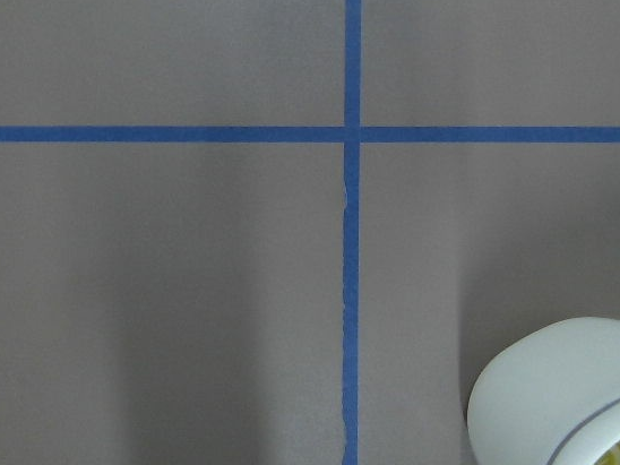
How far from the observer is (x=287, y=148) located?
12.97 inches

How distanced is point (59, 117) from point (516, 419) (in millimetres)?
314

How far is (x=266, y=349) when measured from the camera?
0.334 metres

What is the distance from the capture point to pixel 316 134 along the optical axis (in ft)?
1.079

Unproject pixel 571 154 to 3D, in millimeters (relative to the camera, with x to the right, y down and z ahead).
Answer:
(165, -49, 328)

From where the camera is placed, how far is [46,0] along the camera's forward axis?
328 mm

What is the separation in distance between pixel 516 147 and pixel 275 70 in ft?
0.522

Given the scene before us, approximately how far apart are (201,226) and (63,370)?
0.127m

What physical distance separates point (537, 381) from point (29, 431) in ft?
1.008

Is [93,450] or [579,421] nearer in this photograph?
[579,421]

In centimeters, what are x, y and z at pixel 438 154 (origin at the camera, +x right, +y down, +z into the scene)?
(8.1, -4.9, 32.9)

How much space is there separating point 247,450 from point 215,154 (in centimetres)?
19.0

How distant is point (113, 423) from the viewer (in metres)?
0.336

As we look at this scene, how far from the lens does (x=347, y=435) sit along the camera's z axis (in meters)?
0.335

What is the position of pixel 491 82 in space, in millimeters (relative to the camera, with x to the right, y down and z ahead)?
(114, -95, 327)

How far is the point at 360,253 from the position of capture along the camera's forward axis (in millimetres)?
331

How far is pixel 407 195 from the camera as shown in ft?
1.081

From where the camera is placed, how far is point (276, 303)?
1.092ft

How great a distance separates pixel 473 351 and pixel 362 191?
4.86 inches

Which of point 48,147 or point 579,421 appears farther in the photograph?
point 48,147
